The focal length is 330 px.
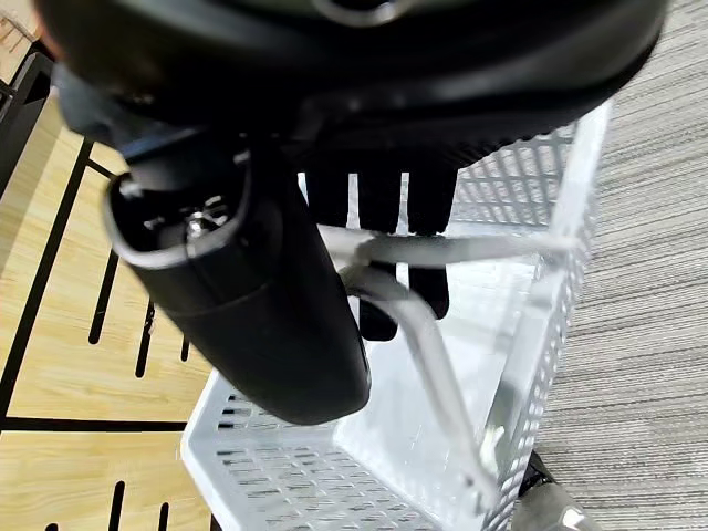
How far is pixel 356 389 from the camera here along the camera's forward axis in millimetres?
86

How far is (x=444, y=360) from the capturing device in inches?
4.75

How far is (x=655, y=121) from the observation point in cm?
63.3

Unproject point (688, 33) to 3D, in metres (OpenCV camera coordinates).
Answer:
(0.688, -0.499, 0.659)

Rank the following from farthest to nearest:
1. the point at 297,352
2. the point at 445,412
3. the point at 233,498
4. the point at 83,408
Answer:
the point at 83,408, the point at 233,498, the point at 445,412, the point at 297,352

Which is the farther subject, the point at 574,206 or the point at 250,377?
the point at 574,206

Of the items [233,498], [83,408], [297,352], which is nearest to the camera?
[297,352]

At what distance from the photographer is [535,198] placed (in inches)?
11.41

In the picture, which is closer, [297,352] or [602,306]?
[297,352]

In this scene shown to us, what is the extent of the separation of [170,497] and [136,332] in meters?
0.29

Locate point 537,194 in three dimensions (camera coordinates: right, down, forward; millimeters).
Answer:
(157, -71, 285)

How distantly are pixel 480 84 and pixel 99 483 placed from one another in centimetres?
67.3

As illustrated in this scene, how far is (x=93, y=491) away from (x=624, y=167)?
3.406 feet

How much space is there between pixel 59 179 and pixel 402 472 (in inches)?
27.00

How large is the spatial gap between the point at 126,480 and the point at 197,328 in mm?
642

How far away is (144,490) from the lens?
1.776ft

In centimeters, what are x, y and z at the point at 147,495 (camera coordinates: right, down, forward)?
(-33.4, 35.4, 54.3)

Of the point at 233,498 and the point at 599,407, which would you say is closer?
the point at 233,498

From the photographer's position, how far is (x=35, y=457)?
0.43 m

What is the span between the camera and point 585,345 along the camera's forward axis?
0.56 meters

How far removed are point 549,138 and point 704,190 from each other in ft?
1.88

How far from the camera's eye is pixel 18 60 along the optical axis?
0.53 metres

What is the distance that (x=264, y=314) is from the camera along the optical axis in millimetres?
62
